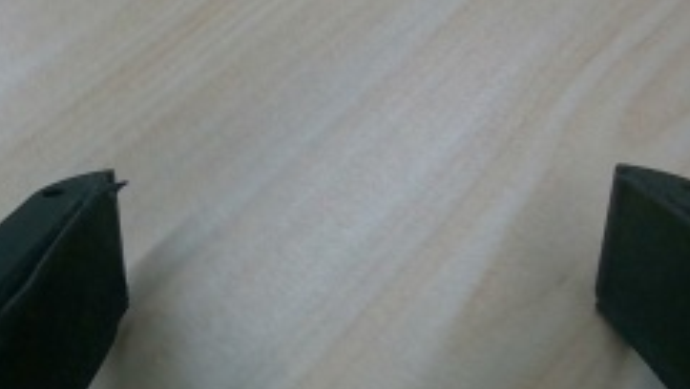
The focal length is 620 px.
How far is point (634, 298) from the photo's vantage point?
85 mm

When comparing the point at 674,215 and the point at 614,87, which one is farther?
the point at 614,87

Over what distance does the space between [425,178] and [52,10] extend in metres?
0.10

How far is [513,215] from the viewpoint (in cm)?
11.5

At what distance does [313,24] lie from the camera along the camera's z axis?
0.449ft

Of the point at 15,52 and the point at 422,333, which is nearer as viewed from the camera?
the point at 422,333

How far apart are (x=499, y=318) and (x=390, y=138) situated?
0.04 meters

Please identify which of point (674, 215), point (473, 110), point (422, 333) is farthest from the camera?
point (473, 110)

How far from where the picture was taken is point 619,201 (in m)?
0.09

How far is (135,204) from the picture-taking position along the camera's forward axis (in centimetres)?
11.7

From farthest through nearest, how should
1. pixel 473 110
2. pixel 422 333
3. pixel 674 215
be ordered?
pixel 473 110, pixel 422 333, pixel 674 215

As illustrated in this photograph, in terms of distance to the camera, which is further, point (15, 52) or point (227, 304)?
point (15, 52)

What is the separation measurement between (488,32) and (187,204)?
0.07m

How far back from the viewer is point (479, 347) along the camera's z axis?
4.07 inches

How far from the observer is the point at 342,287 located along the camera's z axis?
109mm

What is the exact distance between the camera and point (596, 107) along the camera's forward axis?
126 millimetres

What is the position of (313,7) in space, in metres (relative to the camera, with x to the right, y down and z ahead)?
(-0.007, -0.043, 0.139)

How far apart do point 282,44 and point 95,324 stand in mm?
75

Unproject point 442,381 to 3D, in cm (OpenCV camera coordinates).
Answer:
(1.5, 3.0, 10.1)

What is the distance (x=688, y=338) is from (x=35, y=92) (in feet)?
0.41

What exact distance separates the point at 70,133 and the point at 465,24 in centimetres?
8.7

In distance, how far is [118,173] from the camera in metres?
0.12

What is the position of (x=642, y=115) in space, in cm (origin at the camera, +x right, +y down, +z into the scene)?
(5.8, -1.6, 12.4)
